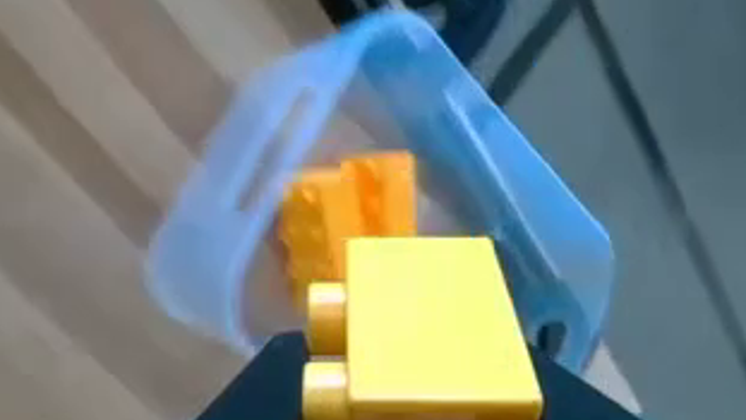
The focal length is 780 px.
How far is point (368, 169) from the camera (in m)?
0.35
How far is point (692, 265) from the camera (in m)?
2.39
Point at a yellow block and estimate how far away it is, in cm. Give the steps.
Location: (428, 399)
Edges: (308, 419), (538, 419)
Apparent size = 538 − 308 = 230 px
True size ≈ 2.4 cm
Distance from the camera = focal length × true size / apparent size = 780 × 2.4 / 230 = 8.1 cm
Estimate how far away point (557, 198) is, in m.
0.36
